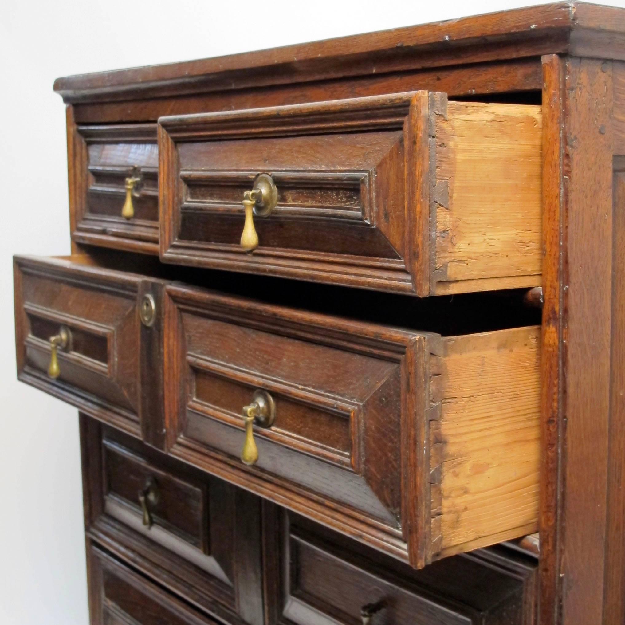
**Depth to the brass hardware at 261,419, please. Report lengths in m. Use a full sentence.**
The brass hardware at 261,419 has a depth from the camera of 1.31 m.

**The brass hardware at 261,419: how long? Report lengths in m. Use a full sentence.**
Along its longest axis, the brass hardware at 261,419 measures 0.07 m.

